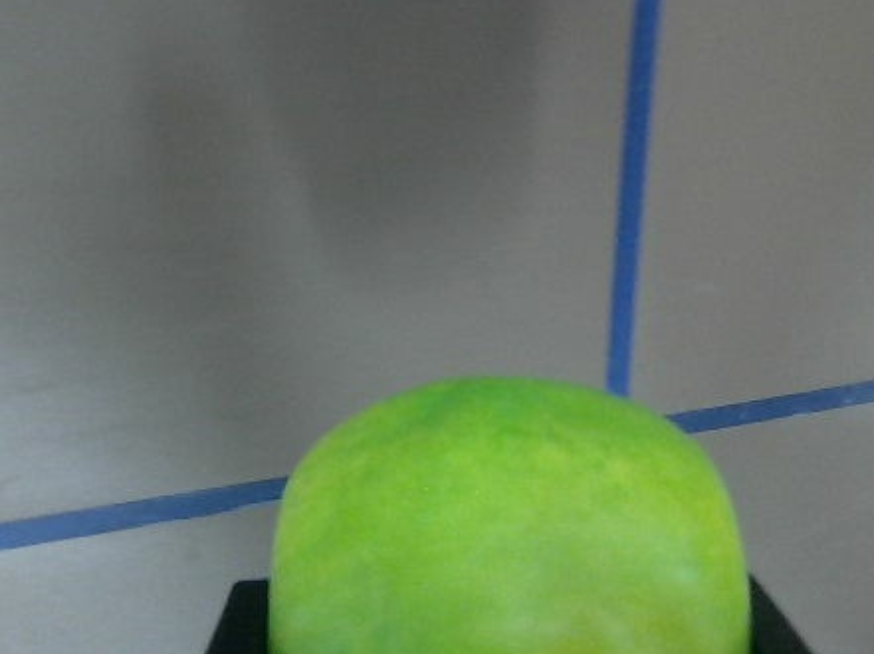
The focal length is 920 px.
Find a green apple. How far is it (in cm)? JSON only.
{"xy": [512, 569], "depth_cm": 12.9}
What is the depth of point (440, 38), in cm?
28.8
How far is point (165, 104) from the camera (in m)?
0.271
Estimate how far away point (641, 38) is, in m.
0.306
